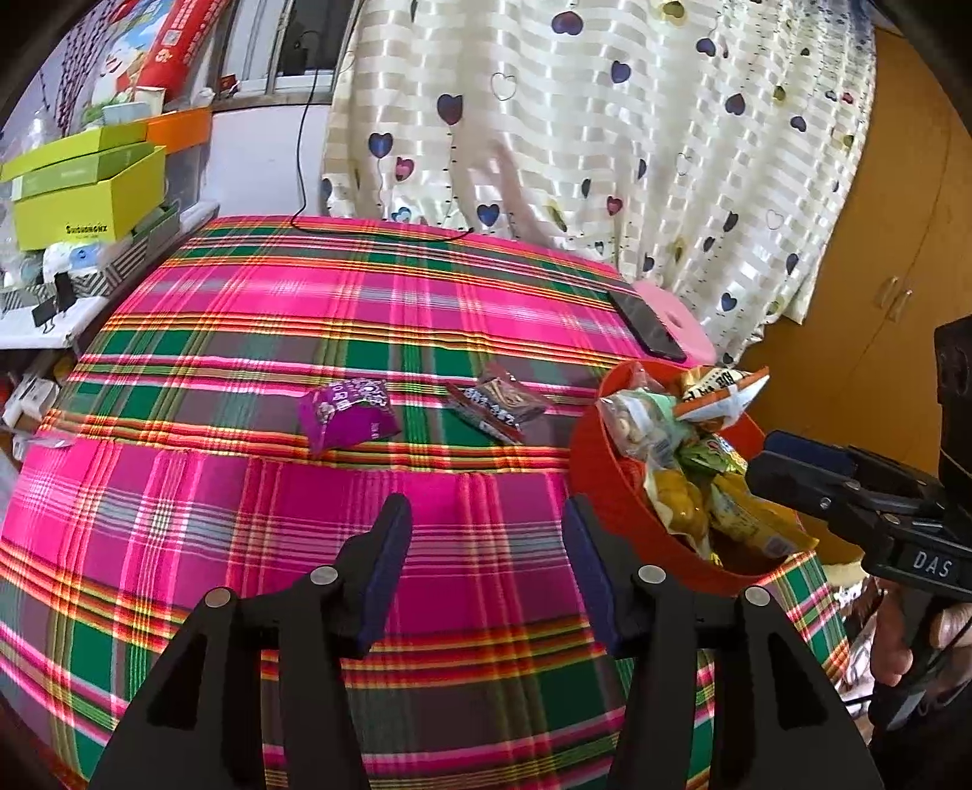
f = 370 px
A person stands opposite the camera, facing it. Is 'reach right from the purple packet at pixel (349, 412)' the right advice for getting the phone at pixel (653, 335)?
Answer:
no
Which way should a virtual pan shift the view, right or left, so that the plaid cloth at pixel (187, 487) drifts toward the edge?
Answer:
right
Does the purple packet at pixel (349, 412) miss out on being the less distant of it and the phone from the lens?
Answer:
no
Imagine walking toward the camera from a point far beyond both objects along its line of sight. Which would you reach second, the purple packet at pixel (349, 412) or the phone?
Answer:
the purple packet
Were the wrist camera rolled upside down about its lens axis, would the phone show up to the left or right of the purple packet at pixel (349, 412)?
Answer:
left
